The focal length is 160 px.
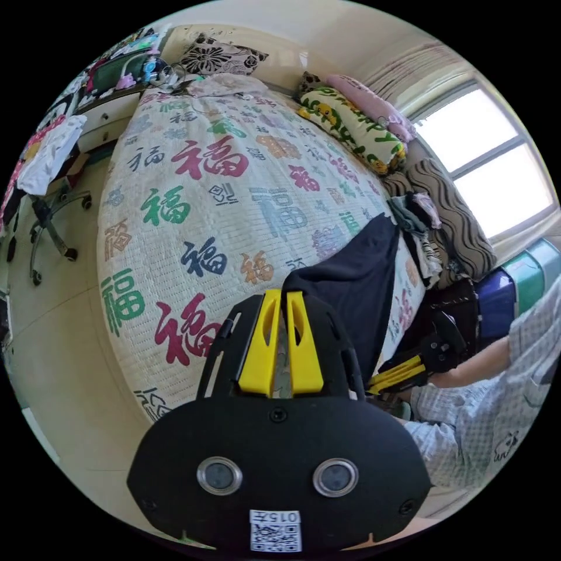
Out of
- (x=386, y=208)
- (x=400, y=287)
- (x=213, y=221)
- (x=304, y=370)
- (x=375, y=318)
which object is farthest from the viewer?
(x=386, y=208)

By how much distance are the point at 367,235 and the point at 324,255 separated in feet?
0.744

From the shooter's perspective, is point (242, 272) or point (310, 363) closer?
point (310, 363)

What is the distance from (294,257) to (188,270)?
0.195m

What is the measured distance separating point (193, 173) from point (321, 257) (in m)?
0.333

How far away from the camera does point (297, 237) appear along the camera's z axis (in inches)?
13.37

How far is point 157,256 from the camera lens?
20.8 cm

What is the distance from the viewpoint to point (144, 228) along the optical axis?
0.203m

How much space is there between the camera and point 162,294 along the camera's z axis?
200mm

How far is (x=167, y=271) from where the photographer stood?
0.211 meters

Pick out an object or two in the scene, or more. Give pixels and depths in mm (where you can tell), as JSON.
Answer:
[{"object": "bed", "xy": [193, 193], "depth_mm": 255}, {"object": "window", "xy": [485, 158]}]

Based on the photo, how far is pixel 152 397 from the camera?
0.153 meters

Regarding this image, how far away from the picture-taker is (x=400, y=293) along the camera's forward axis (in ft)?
1.658

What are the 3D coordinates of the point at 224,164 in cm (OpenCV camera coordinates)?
(-13.0, -27.6, 30.0)

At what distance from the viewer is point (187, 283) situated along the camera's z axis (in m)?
0.222

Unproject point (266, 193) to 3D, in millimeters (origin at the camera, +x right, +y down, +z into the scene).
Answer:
(-35, -208, 332)

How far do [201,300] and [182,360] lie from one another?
9.1 centimetres

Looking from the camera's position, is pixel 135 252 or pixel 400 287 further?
pixel 400 287
